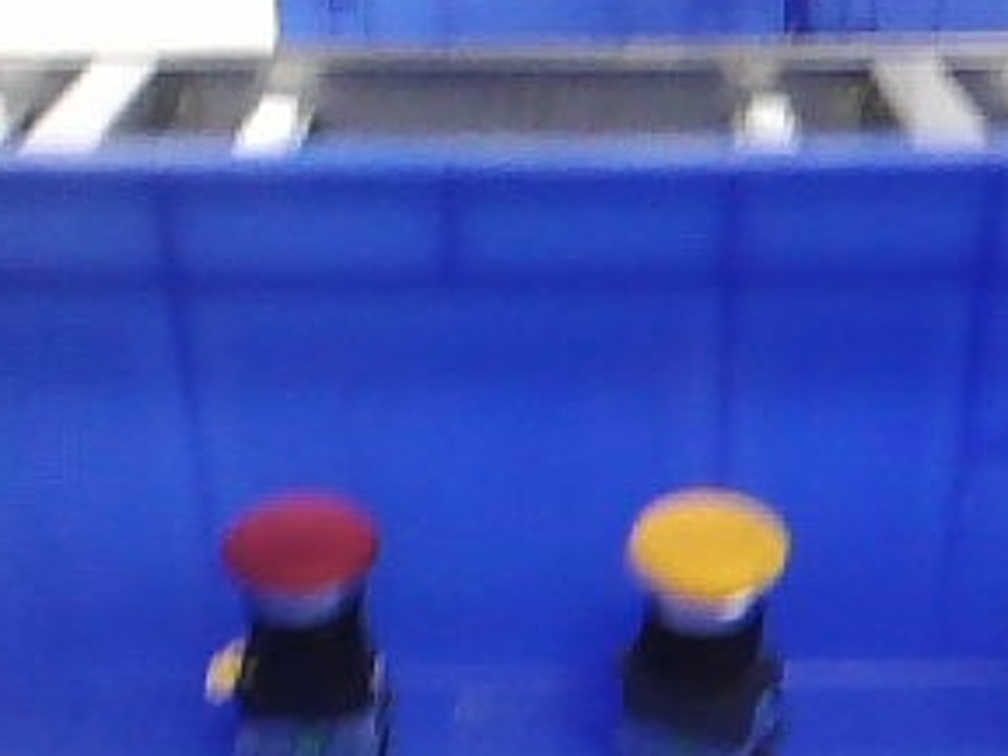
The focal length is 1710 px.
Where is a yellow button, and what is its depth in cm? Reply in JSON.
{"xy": [708, 540], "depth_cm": 39.5}
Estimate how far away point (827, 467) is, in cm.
43.5
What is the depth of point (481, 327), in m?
0.417
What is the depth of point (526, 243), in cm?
40.7
